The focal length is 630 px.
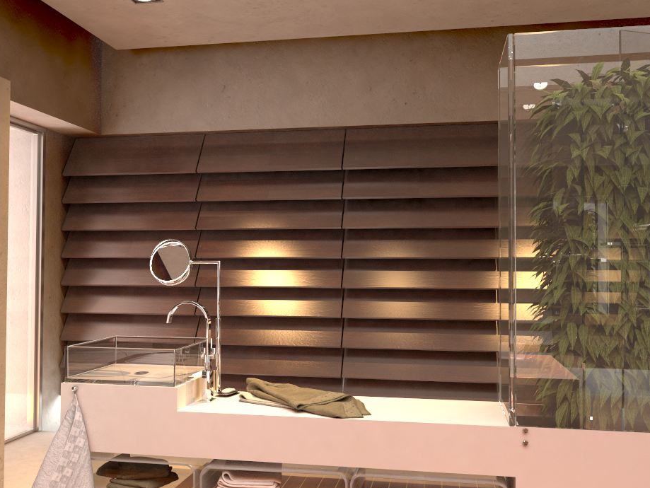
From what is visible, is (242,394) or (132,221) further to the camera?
(132,221)

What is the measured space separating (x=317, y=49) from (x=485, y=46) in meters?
1.08

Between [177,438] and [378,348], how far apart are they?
202cm

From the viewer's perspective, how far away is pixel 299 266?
4103mm

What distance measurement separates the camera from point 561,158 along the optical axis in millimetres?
1885

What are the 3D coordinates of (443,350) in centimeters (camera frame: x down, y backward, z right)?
(66, -386, 73)

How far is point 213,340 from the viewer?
4.13m

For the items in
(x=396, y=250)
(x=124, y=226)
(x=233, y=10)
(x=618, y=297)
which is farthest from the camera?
(x=124, y=226)

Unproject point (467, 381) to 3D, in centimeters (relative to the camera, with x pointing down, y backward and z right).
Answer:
(84, -381, 87)

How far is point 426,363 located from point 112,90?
284cm

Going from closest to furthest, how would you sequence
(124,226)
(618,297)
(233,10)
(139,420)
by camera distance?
(618,297), (139,420), (233,10), (124,226)

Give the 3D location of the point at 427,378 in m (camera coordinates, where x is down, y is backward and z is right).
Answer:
(0.83, -3.86, 0.63)

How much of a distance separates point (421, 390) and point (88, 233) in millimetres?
2523

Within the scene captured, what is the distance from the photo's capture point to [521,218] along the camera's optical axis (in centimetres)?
190

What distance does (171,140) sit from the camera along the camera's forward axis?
437cm

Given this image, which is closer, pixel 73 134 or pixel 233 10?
pixel 233 10

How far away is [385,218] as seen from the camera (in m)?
3.97

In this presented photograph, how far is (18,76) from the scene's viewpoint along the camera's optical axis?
3.56m

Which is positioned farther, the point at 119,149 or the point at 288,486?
the point at 119,149

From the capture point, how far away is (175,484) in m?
2.22

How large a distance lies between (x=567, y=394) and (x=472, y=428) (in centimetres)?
30

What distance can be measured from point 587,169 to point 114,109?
345cm

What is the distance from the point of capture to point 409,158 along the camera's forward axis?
395 centimetres
